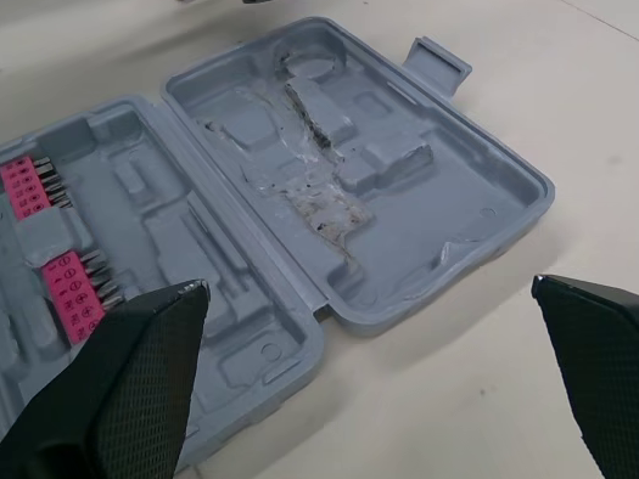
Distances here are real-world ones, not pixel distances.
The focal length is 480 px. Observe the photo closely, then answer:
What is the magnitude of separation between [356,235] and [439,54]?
11.1 centimetres

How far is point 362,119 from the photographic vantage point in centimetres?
26.9

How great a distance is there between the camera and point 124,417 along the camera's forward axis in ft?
0.211

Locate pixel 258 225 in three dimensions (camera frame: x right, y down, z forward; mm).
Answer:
(-28, -6, 222)

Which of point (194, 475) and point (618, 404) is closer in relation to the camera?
point (618, 404)

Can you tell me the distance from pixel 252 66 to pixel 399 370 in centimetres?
20.9

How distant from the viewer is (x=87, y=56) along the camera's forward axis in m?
0.340

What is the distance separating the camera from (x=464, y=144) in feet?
0.809

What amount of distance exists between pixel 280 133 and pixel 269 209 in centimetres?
6.3

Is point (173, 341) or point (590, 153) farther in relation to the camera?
point (590, 153)

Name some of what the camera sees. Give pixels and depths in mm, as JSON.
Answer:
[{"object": "case", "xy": [396, 198], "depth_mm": 237}]

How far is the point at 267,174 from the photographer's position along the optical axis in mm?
253

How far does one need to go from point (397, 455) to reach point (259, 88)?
0.220 meters

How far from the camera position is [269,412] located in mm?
183

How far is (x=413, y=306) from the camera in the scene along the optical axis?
0.615 feet

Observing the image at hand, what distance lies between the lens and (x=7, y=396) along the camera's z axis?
0.591 ft

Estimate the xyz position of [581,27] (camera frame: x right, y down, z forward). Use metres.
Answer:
(0.180, -0.146, 0.328)

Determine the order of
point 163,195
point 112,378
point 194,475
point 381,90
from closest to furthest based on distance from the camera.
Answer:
point 112,378, point 194,475, point 163,195, point 381,90
